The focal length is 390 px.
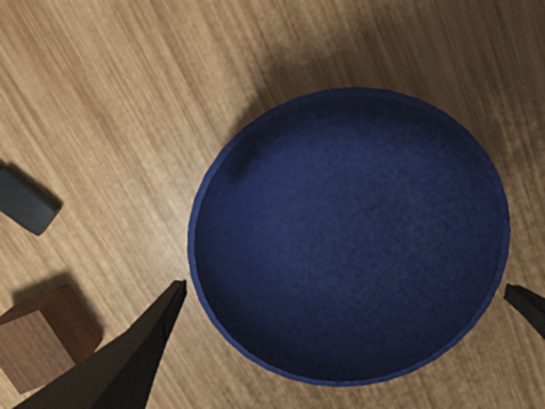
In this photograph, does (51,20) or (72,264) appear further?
(72,264)

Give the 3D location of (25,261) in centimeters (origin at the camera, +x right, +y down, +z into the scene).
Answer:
(-12.8, 2.9, 20.2)

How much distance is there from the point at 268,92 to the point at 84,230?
115 millimetres

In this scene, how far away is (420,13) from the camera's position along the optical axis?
0.546 feet

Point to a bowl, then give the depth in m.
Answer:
[348, 236], 0.191 m

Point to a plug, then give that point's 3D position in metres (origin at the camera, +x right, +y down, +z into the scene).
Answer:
(26, 202), at (-0.117, -0.001, 0.186)

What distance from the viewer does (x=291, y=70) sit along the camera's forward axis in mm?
174

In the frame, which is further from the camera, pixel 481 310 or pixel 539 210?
pixel 539 210

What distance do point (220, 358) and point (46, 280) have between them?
3.99 inches

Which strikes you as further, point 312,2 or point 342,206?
point 342,206

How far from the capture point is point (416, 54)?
17.1cm

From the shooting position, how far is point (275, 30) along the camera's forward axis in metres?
0.169

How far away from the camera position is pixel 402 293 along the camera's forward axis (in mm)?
192

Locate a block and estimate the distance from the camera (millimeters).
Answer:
[45,338], 184 millimeters

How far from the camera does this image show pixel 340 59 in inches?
6.77

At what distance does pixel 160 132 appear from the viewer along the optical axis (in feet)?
0.598

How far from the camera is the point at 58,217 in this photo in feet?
0.639

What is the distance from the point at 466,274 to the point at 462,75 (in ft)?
0.291

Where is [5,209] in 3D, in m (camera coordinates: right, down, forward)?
(-0.128, 0.002, 0.187)

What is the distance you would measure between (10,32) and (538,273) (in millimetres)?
275
